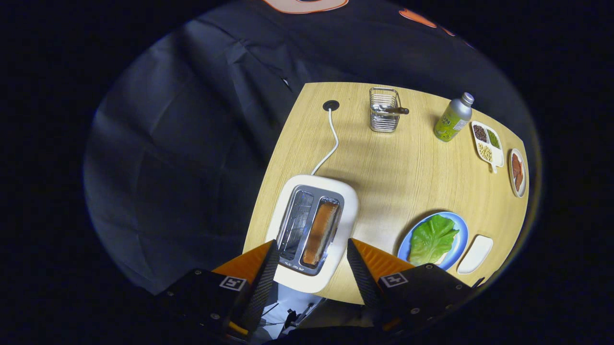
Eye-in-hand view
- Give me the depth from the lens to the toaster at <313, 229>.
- About 21.6 cm.
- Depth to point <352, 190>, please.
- About 21.6 cm.
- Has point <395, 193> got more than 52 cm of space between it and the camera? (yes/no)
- No.
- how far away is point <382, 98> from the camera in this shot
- About 35.0 cm.
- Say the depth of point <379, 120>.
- About 34.4 cm.
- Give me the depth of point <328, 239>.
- About 20.3 cm.
